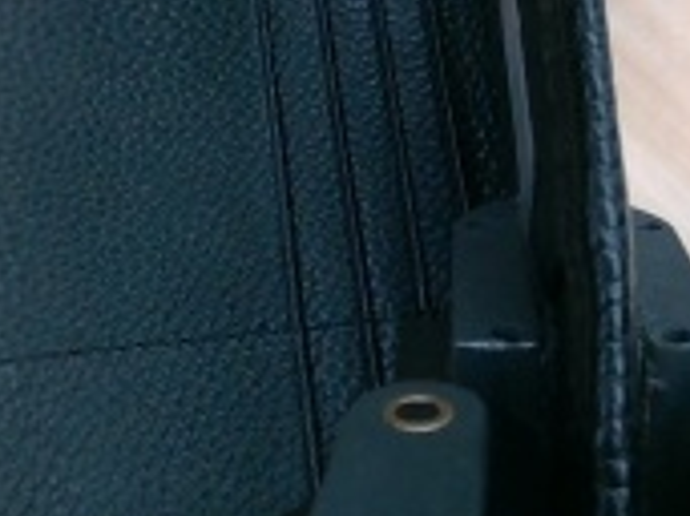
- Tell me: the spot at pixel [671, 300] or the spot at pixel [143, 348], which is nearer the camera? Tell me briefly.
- The spot at pixel [671, 300] is the nearer one.
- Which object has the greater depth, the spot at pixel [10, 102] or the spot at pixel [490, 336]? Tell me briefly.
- The spot at pixel [10, 102] is deeper.
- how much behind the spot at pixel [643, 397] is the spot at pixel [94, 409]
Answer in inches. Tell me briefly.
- 2.0 inches behind.
